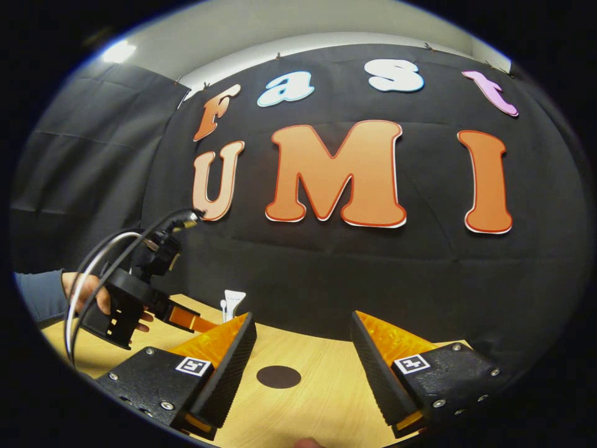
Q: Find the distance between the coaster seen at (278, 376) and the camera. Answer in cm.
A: Depth: 29.1 centimetres.
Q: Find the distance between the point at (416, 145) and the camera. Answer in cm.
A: Depth: 36.9 centimetres.
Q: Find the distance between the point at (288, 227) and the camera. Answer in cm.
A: Depth: 50.9 centimetres.
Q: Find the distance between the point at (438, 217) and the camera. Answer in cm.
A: Depth: 35.1 centimetres.
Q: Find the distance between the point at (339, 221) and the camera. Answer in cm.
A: Depth: 45.0 centimetres.
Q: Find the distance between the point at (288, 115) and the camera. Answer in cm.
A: Depth: 53.7 centimetres.
